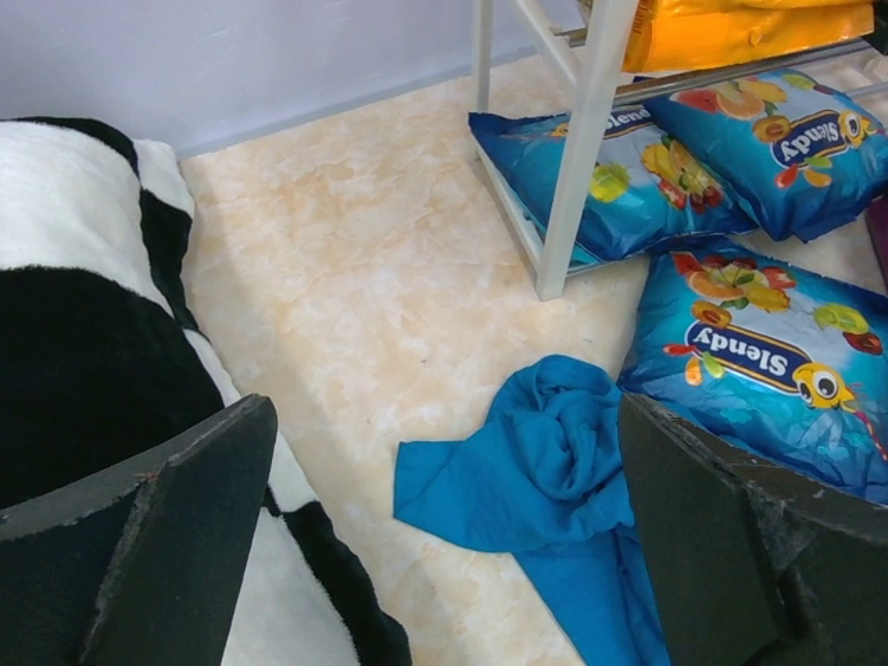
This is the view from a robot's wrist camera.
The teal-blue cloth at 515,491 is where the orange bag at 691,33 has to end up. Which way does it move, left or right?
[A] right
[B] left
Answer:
[B]
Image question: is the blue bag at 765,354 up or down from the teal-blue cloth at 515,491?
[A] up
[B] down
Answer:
[A]
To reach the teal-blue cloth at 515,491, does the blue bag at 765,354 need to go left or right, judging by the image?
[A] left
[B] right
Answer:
[A]
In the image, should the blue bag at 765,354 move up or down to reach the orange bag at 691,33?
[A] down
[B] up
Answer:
[B]
